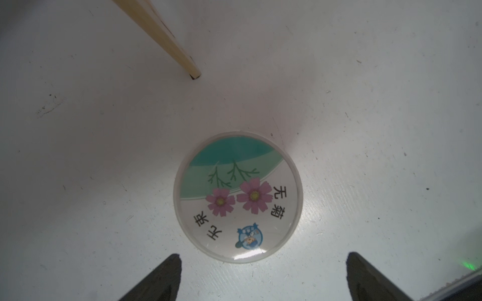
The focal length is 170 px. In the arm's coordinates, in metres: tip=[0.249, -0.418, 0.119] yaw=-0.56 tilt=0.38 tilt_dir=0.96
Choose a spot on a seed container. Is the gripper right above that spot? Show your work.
Seed container: at (239, 198)
Going straight down, the gripper lands at: (256, 247)
Error right in the image ≈ -0.009 m
Error up in the image ≈ 0.028 m
Image right, in the arm's axes = (cos(yaw), sin(yaw)) = (cos(-0.56), sin(-0.56)) = (0.847, -0.531)
Image up, in the arm's axes = (-sin(yaw), cos(yaw)) = (0.531, 0.847)
Move = error right * image right + error up * image up = -0.009 * (0.847, -0.531) + 0.028 * (0.531, 0.847) = (0.007, 0.028) m
Goal = tip + move = (0.249, -0.418) + (0.007, 0.028) = (0.256, -0.390) m
Length of the move = sqrt(0.007^2 + 0.028^2) = 0.029 m
Lined up (within 0.02 m)? 0.029 >= 0.02, so no
